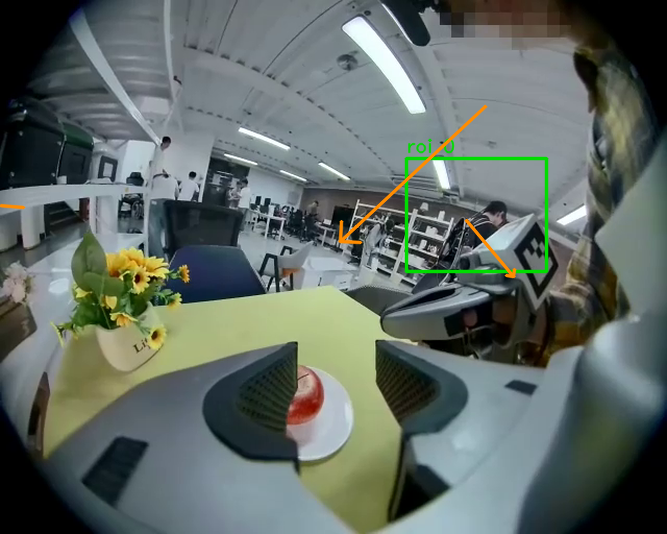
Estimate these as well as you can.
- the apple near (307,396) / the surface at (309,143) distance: 4.7 meters
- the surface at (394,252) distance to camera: 4.3 meters
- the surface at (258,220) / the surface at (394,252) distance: 4.6 meters
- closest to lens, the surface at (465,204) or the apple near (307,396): The apple near (307,396)
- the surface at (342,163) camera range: 4.2 meters
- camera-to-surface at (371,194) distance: 4.8 meters
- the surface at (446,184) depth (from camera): 2.6 meters
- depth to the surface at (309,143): 3.4 meters
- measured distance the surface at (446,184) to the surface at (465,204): 1.3 meters
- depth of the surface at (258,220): 5.1 meters
